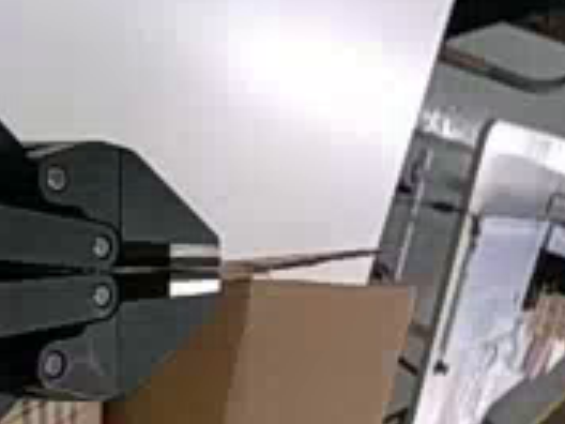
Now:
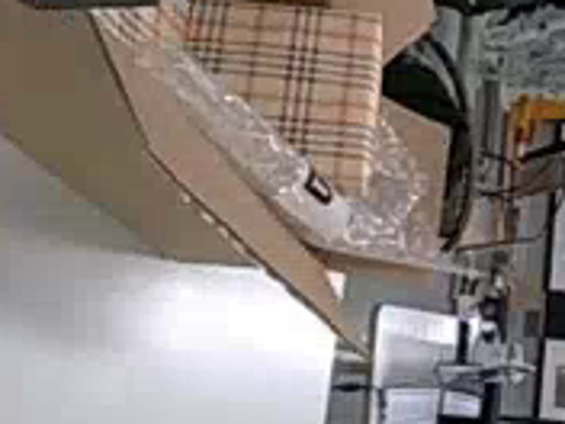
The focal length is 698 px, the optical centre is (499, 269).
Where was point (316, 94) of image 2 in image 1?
out of view
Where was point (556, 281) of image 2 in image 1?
out of view
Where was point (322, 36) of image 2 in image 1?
out of view
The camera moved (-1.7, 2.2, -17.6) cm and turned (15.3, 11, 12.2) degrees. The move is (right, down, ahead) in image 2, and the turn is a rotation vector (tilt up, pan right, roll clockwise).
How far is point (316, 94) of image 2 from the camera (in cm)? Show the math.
In image 1: out of view, so can't triangulate
Estimated depth ≈ 40.9 cm
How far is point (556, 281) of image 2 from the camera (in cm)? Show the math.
In image 1: out of view, so can't triangulate
Estimated depth ≈ 903.4 cm
